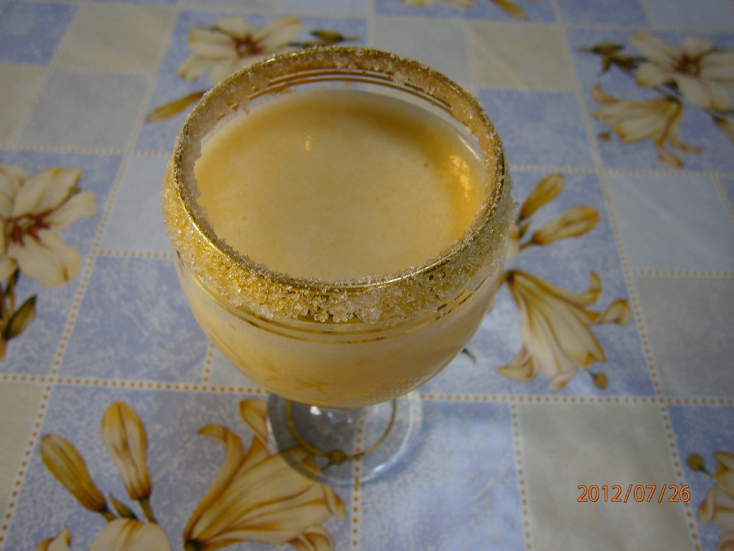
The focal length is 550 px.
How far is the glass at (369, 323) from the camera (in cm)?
14.6
